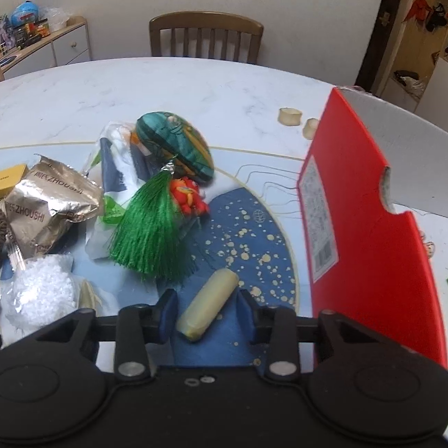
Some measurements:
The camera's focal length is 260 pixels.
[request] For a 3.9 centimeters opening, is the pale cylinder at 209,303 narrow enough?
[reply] Yes
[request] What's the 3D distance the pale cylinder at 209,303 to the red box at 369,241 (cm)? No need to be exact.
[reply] 10
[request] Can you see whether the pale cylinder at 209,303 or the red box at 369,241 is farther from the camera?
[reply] pale cylinder
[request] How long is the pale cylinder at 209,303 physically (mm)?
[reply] 49
